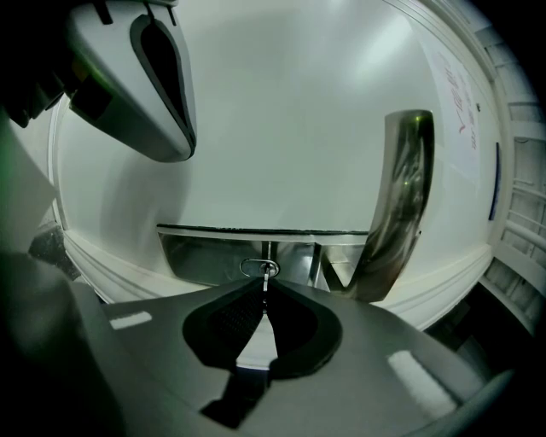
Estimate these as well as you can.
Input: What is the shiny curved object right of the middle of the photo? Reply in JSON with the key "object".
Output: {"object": "metal handle"}
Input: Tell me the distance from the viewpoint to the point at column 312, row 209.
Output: 12.0 cm
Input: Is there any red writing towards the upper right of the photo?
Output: Yes, there are red markings that look like writing at the upper right.
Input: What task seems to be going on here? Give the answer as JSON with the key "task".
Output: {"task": "working at the lock of a white door, possibly to unlock it"}
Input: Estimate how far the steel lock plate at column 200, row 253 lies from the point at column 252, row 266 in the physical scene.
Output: 5.7 cm
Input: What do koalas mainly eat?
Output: Koalas mainly eat eucalyptus leaves.
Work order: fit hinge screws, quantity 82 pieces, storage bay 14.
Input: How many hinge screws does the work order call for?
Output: The work order calls for 82 pieces.
